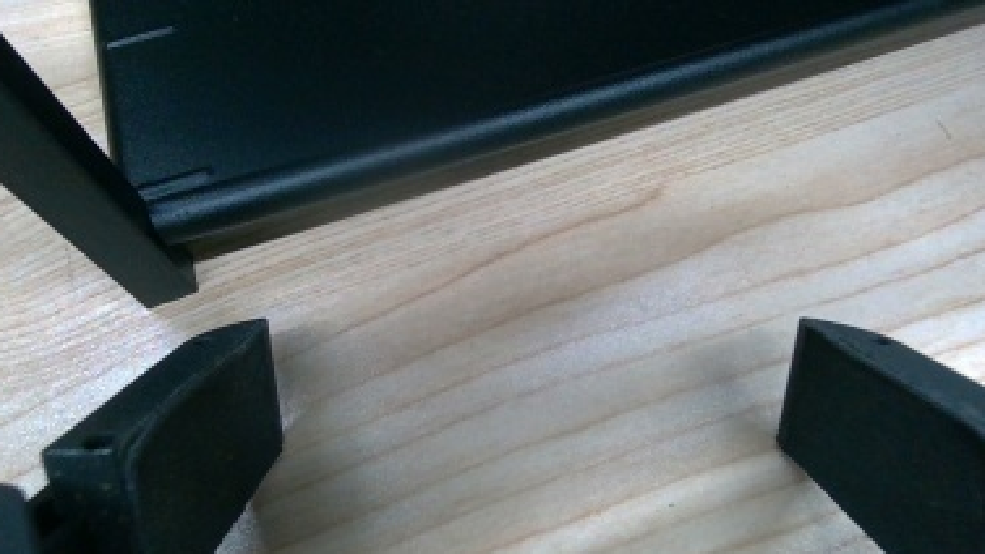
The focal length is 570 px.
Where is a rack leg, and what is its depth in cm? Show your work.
Pixel: (53, 171)
Endpoints: (9, 188), (80, 126)
Span in the image = sqrt((80 - 9)^2 + (188 - 126)^2) = 94 px
Actual span ≈ 1.4 cm
Depth = focal length * actual span / span in the image = 570 * 1.4 / 94 = 8.5 cm
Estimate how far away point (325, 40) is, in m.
0.144
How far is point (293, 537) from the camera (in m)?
0.109
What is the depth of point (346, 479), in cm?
11.3
